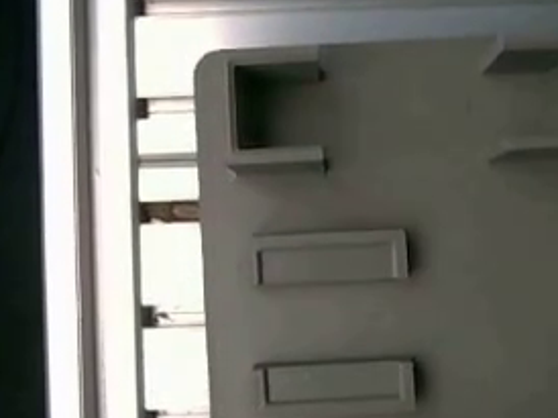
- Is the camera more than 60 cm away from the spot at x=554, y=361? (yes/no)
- No.
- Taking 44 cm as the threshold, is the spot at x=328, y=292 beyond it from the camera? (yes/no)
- No.
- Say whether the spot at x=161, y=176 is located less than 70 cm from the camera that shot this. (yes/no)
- Yes.
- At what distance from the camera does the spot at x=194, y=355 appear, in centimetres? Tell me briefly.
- 31.1 cm, roughly.
